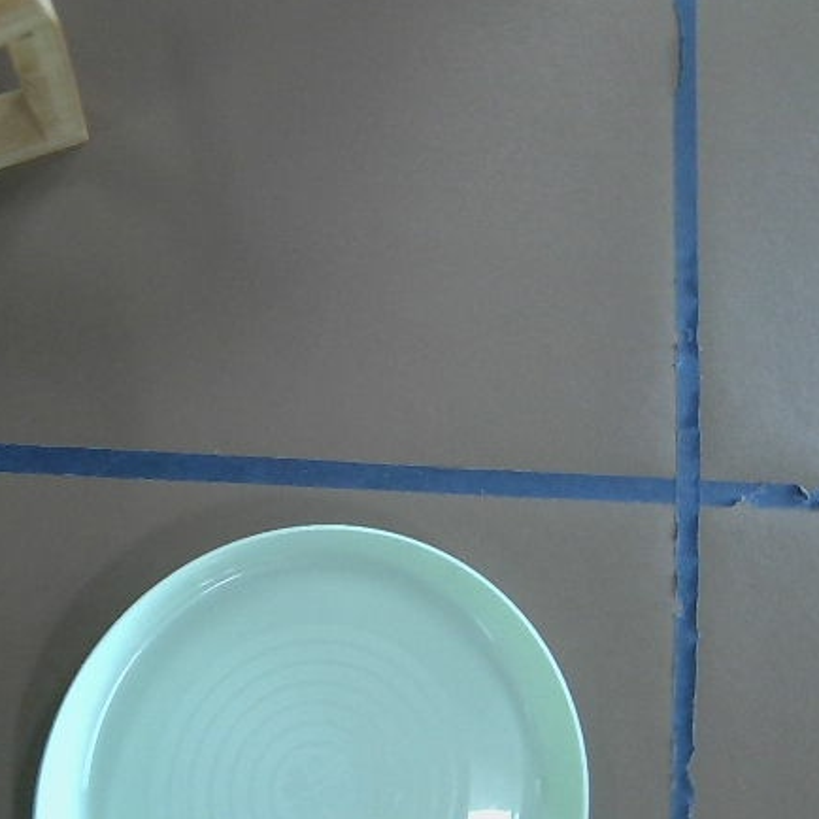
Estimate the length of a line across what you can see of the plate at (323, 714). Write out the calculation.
True size ~ 18.1 cm
Opposite edges: (59, 710), (574, 710)
Apparent size = 574 - 59 = 515 px
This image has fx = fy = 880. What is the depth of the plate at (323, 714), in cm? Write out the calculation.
Distance from the camera = focal length * true size / apparent size = 880 * 18.1 / 515 = 30.9 cm
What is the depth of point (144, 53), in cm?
32.4
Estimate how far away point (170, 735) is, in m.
0.304
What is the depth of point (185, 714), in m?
0.305
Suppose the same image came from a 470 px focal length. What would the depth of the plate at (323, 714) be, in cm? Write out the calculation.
Distance from the camera = focal length * true size / apparent size = 470 * 18.1 / 515 = 16.5 cm
